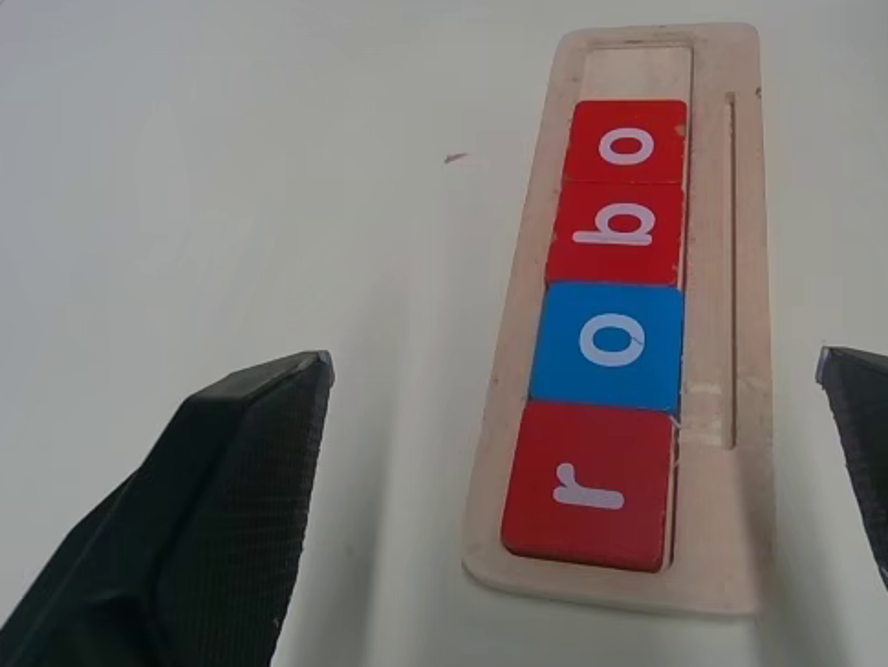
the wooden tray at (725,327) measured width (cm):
5.5
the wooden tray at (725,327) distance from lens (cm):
14.7
